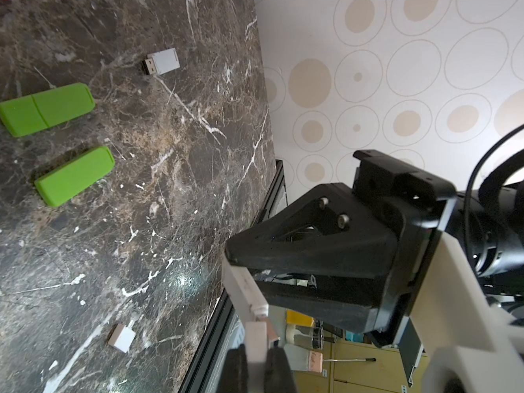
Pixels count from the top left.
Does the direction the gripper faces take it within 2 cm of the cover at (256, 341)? yes
